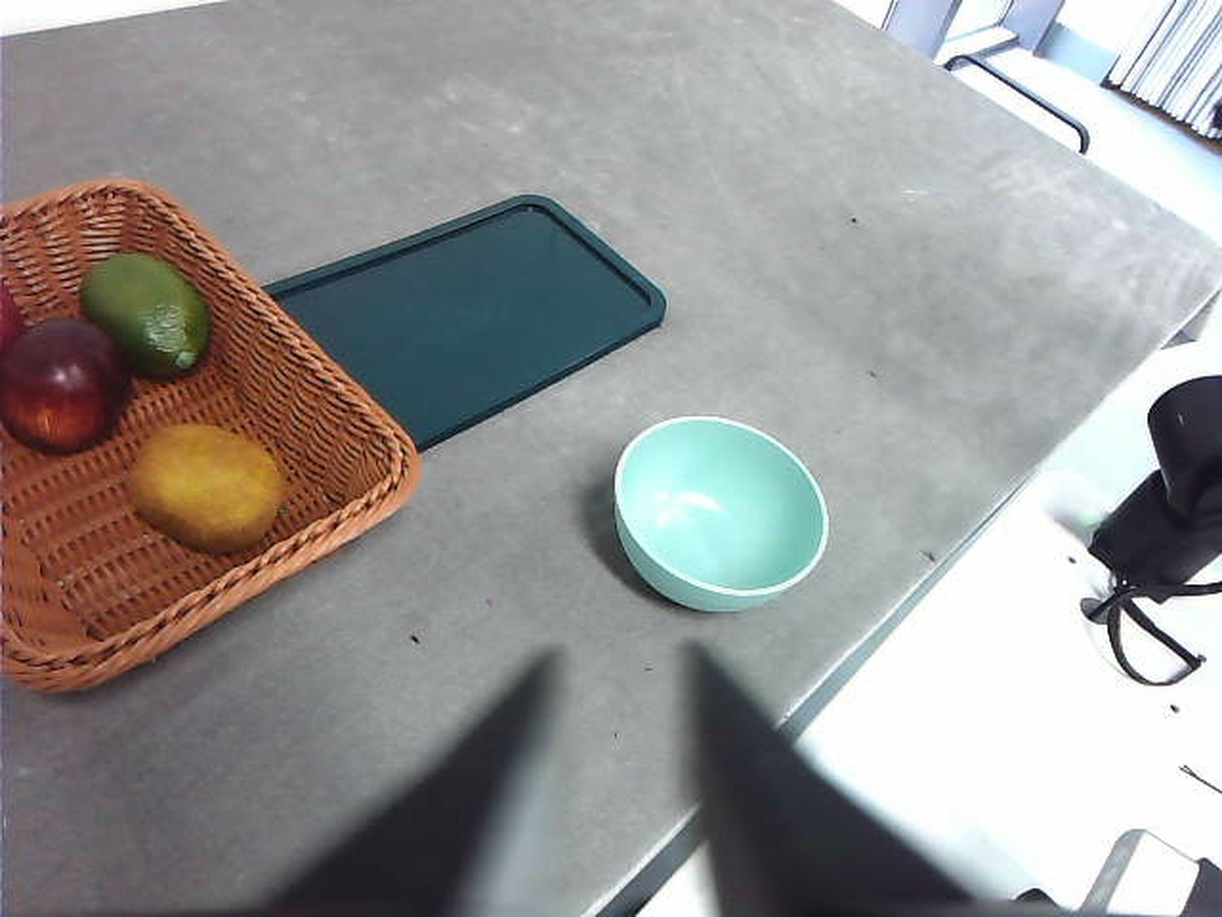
Confirm or deny: the green fruit seen at x=147, y=310 is wider than 11 centimeters. True or false?
false
In three-dimensional space, how far apart are the green fruit seen at x=147, y=310 and the wicker basket seen at x=287, y=411?
I get 8.7 centimeters.
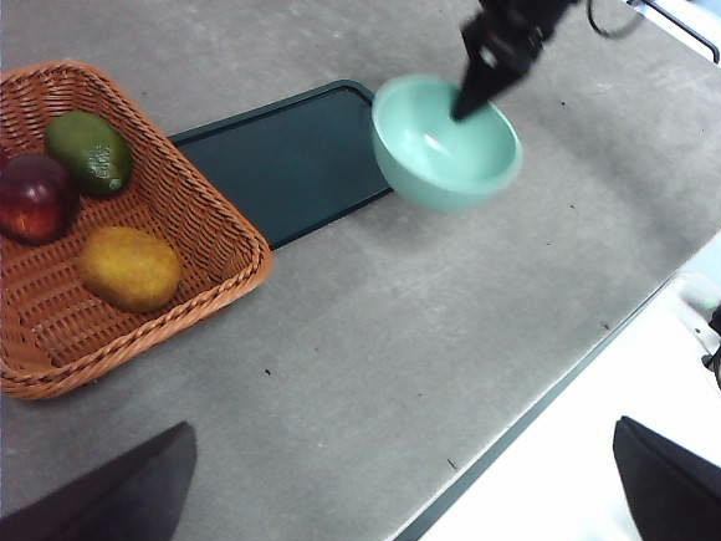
Confirm or deny: the green avocado seen at x=90, y=153 is wider than 7 centimeters. True or false?
false
In three-dimensional space, how far apart are the orange-brown fruit seen at x=127, y=266 and the green avocado seen at x=90, y=153?
I get 11.6 centimeters.
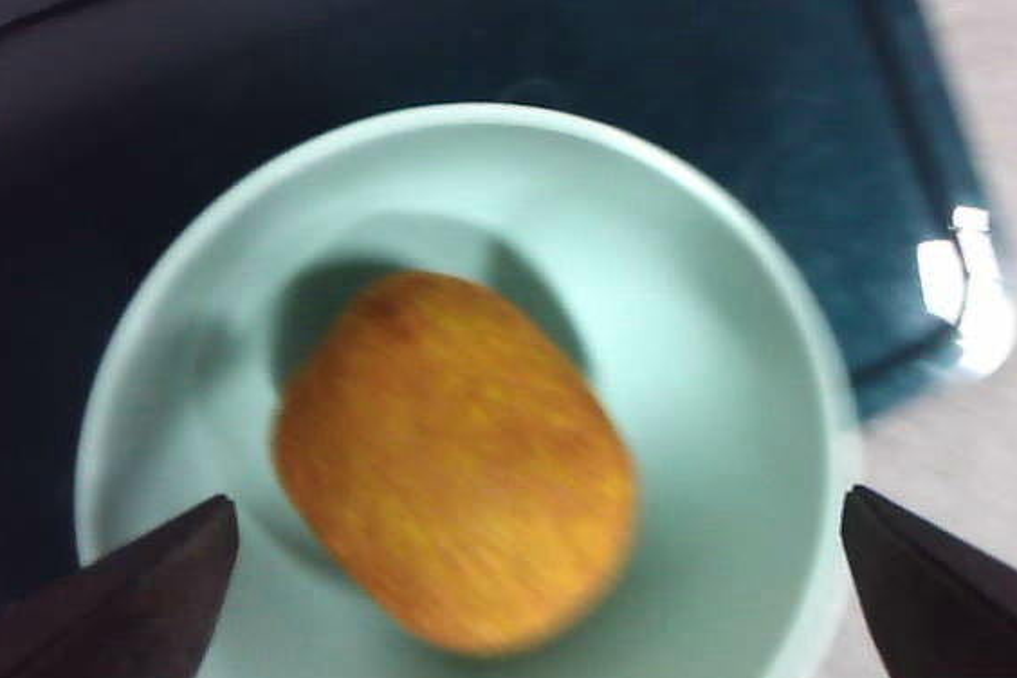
Confirm or deny: the rounded orange-brown fruit seen at x=453, y=460 is wider than 5 centimeters. True or false?
true
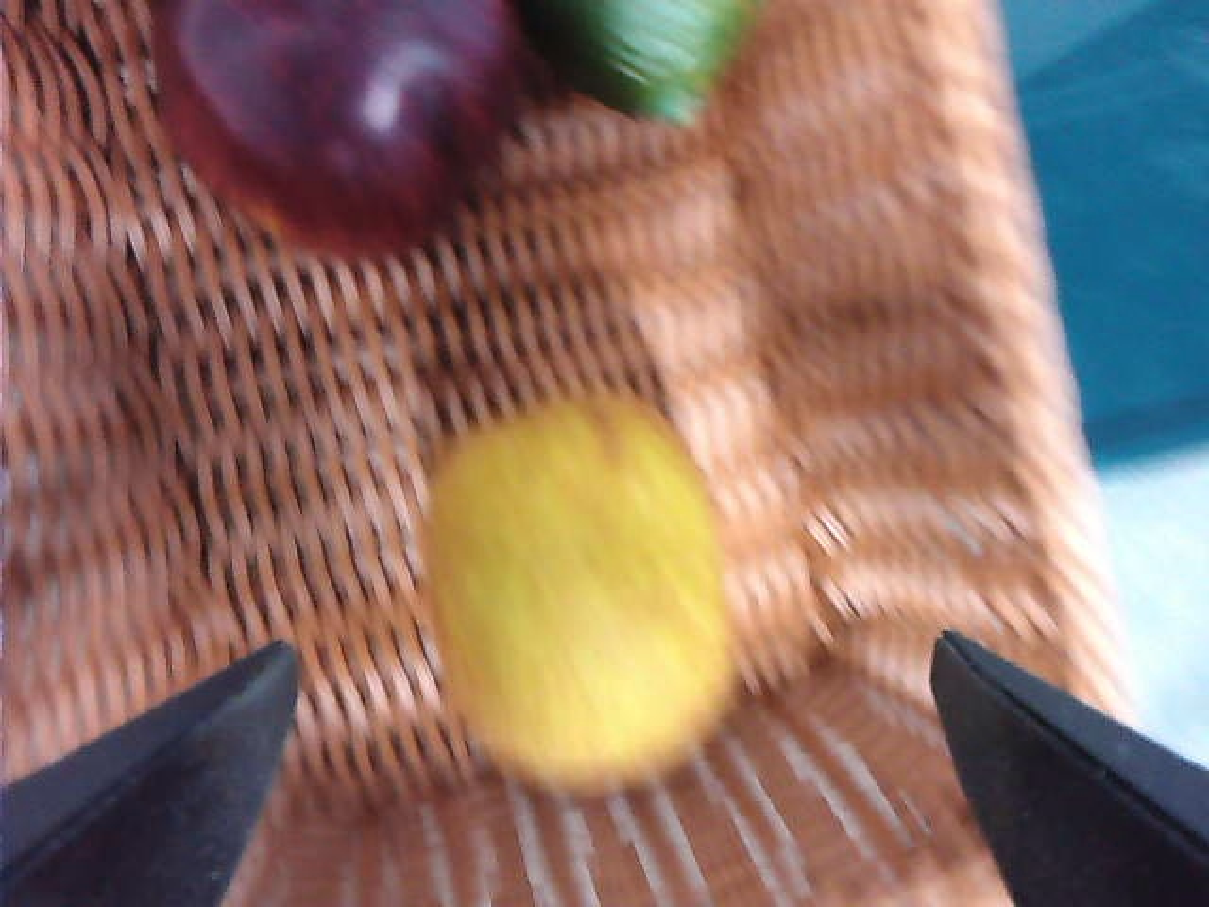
Confirm or deny: the golden fruit seen at x=577, y=588 is wider than 10 centimeters. True or false?
false
